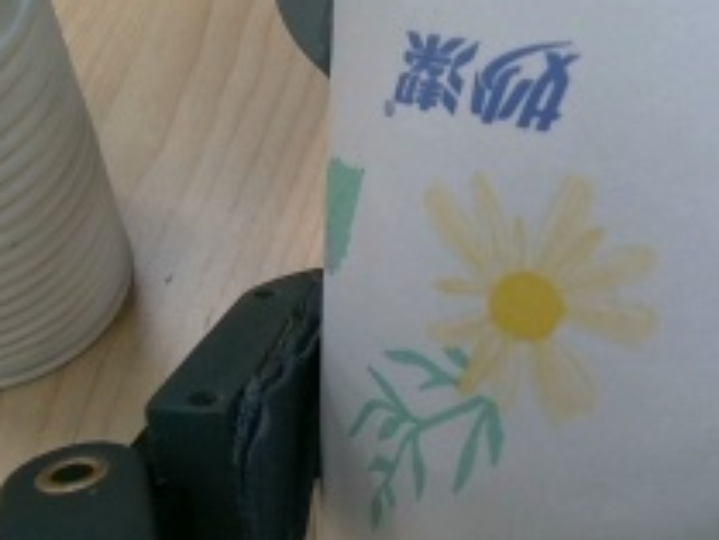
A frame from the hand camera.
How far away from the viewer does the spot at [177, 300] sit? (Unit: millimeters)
222 mm
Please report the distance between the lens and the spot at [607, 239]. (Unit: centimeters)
6.0 cm
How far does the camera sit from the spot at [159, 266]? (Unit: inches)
9.0 in
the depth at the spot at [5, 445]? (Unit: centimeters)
19.8 cm
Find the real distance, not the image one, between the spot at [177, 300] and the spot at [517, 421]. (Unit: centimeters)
16.9 cm
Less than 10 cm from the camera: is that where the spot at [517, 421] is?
yes
